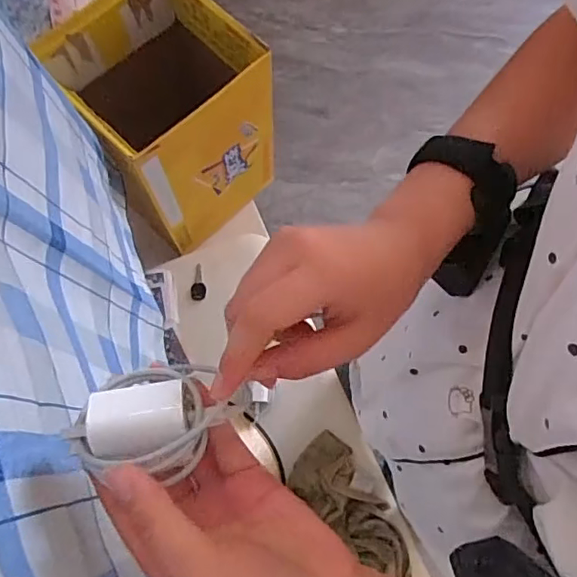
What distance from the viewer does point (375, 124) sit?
142.3 centimetres

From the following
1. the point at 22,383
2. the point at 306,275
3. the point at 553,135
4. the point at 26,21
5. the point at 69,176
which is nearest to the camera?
the point at 306,275

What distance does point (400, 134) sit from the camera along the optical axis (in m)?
1.423

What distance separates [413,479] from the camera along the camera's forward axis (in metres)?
0.391

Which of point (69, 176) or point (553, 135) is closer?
point (553, 135)

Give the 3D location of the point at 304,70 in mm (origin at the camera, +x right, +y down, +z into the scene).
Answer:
(43, -585, 1441)

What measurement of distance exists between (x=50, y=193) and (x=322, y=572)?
12.98 inches

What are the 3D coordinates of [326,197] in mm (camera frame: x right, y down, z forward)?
(96, -231, 1363)

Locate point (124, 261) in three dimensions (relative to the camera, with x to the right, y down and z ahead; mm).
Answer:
(-170, -28, 566)

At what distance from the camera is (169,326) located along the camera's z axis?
79.1cm

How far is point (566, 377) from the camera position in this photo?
0.726ft

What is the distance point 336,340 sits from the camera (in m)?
0.265

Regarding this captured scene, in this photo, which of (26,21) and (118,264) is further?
(26,21)

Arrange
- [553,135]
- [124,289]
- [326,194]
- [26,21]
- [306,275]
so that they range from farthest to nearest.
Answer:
[326,194] → [26,21] → [124,289] → [553,135] → [306,275]

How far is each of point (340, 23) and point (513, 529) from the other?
1460 millimetres

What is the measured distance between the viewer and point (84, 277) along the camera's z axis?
1.493 ft

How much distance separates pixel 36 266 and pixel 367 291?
249 millimetres

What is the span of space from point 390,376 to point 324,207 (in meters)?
1.006

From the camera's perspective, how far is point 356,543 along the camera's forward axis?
699 millimetres

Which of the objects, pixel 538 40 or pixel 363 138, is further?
pixel 363 138

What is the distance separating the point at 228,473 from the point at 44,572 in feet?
0.287

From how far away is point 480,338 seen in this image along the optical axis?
0.335 metres

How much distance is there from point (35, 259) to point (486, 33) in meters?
1.468
